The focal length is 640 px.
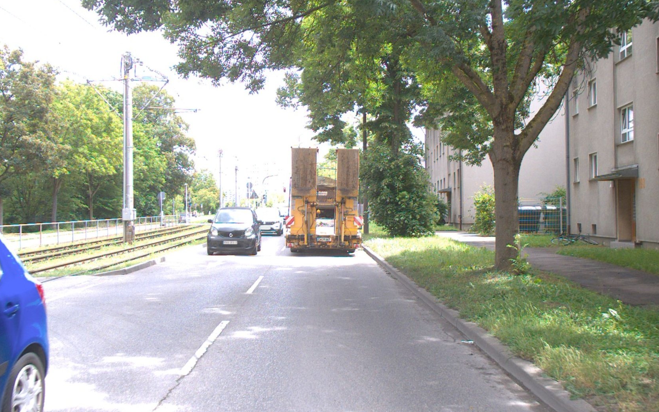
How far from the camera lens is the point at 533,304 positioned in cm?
841

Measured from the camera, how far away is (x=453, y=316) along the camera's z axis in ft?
29.2

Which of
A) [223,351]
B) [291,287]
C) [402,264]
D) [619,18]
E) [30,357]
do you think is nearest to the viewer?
[30,357]

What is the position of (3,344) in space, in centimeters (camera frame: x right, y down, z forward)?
(-189, 76, 372)

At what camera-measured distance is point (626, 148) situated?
2225 cm

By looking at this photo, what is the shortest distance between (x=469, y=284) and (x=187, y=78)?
708 cm

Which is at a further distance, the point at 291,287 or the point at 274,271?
the point at 274,271

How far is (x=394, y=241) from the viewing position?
2430 cm

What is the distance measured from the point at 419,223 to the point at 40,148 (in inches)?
1039

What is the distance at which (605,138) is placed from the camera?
23.8 metres

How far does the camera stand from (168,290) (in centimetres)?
1225

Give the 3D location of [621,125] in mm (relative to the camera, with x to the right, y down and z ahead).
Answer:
(10437, -2750, 22862)

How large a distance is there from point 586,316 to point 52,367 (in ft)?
19.4

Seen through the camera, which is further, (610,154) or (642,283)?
(610,154)

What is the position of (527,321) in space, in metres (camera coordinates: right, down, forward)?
(2.21, 1.23, 7.12)

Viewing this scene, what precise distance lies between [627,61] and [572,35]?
1840 centimetres

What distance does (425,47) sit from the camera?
1026 centimetres

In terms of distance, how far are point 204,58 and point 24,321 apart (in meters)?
10.3

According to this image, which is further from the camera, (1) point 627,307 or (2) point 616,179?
(2) point 616,179

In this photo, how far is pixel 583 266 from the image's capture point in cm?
1542

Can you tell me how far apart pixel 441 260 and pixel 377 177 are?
46.9 feet

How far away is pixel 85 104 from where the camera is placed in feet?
174

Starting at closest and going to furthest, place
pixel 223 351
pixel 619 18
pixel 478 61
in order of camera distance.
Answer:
pixel 619 18 < pixel 223 351 < pixel 478 61
